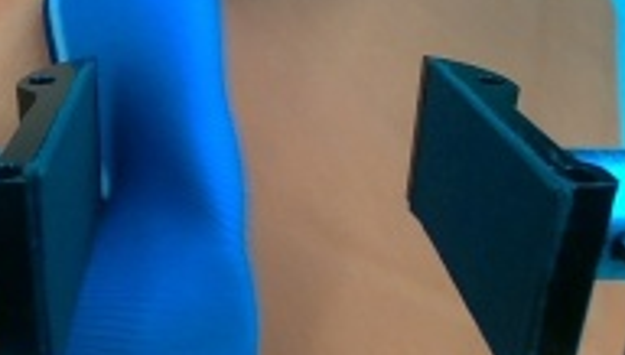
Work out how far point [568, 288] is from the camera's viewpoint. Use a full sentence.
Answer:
The distance between the lens and point [568, 288] is 8.0 centimeters.
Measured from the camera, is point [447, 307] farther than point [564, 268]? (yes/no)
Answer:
yes
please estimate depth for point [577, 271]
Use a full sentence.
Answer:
The camera is separated from point [577, 271] by 8.0 centimeters.
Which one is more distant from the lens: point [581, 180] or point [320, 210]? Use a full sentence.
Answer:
Between point [581, 180] and point [320, 210], the one lying at greater depth is point [320, 210].
